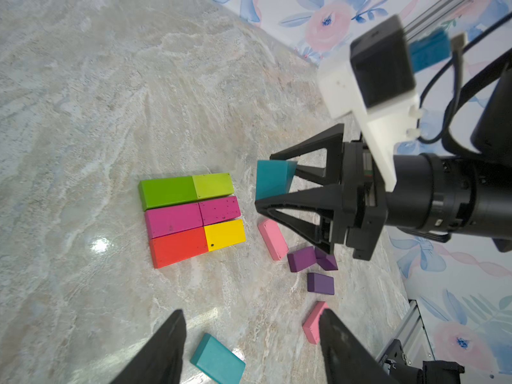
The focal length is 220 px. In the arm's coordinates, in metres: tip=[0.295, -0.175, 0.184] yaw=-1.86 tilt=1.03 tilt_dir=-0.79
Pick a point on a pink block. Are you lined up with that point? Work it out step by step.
Pink block: at (268, 227)
Going straight down, the gripper lands at: (150, 301)
Offset right in the image ≈ 0.152 m
Offset up in the image ≈ 0.092 m
Image right, in the arm's axes = (cos(yaw), sin(yaw)) = (cos(-1.86), sin(-1.86)) = (-0.285, -0.958)
Image up, in the arm's axes = (-sin(yaw), cos(yaw)) = (0.958, -0.285)
Move = offset right × image right + offset up × image up = 0.152 × (-0.285, -0.958) + 0.092 × (0.958, -0.285) = (0.045, -0.172) m
Goal = tip + move = (0.295, -0.175) + (0.045, -0.172) = (0.340, -0.347) m
Distance to move = √(0.045² + (-0.172)²) = 0.178 m
Lined up (within 0.02 m)? 0.178 ≥ 0.02, so no
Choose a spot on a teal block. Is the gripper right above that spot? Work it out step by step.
Teal block: at (274, 171)
Going straight down, the gripper lands at: (150, 301)
Offset right in the image ≈ 0.059 m
Offset up in the image ≈ 0.105 m
Image right, in the arm's axes = (cos(yaw), sin(yaw)) = (cos(-1.86), sin(-1.86)) = (-0.285, -0.958)
Image up, in the arm's axes = (-sin(yaw), cos(yaw)) = (0.958, -0.285)
Move = offset right × image right + offset up × image up = 0.059 × (-0.285, -0.958) + 0.105 × (0.958, -0.285) = (0.084, -0.086) m
Goal = tip + move = (0.295, -0.175) + (0.084, -0.086) = (0.379, -0.261) m
Distance to move = √(0.084² + (-0.086)²) = 0.120 m
Lined up (within 0.02 m)? 0.120 ≥ 0.02, so no
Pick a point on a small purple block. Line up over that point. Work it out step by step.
Small purple block: at (319, 282)
Going straight down, the gripper lands at: (150, 301)
Offset right in the image ≈ 0.272 m
Offset up in the image ≈ 0.019 m
Image right, in the arm's axes = (cos(yaw), sin(yaw)) = (cos(-1.86), sin(-1.86)) = (-0.285, -0.958)
Image up, in the arm's axes = (-sin(yaw), cos(yaw)) = (0.958, -0.285)
Move = offset right × image right + offset up × image up = 0.272 × (-0.285, -0.958) + 0.019 × (0.958, -0.285) = (-0.059, -0.266) m
Goal = tip + move = (0.295, -0.175) + (-0.059, -0.266) = (0.236, -0.441) m
Distance to move = √((-0.059)² + (-0.266)²) = 0.272 m
Lined up before moving (within 0.02 m)? 0.272 ≥ 0.02, so no
